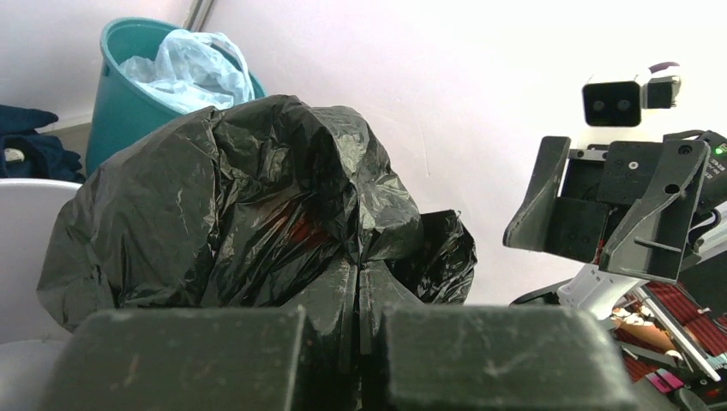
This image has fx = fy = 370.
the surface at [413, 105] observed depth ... 73.9cm
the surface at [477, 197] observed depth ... 77.4cm
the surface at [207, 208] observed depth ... 12.5cm
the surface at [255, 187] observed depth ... 13.2cm
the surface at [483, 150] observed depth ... 72.8cm
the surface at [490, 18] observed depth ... 63.0cm
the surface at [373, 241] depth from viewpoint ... 12.1cm
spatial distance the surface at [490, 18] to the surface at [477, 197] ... 33.6cm
